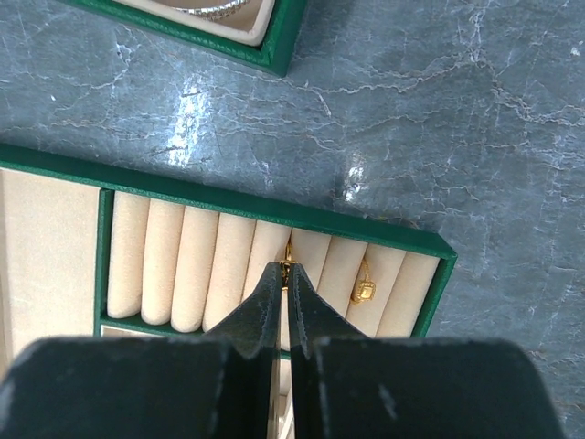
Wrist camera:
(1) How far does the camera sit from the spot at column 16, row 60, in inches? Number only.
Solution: 5.9
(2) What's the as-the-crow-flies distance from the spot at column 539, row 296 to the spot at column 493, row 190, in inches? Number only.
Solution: 2.5
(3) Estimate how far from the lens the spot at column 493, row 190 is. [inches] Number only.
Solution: 6.3
